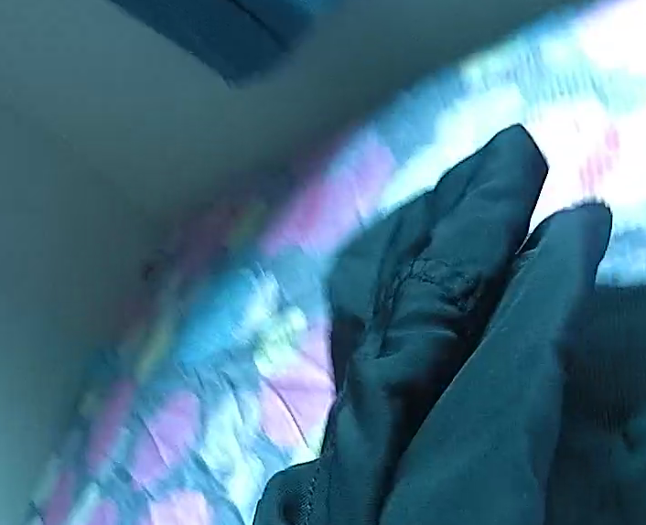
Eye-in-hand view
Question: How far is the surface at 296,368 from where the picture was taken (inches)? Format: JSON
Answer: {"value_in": 18.0}

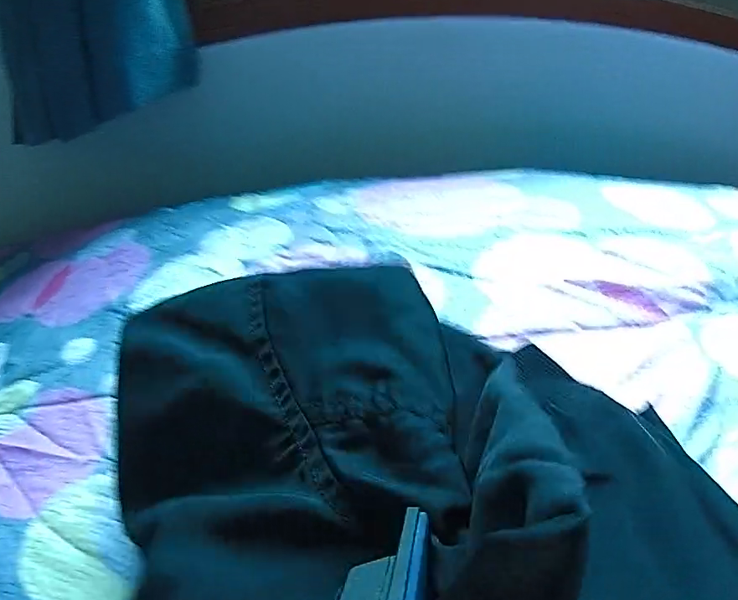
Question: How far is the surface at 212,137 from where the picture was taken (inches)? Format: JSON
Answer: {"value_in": 27.8}

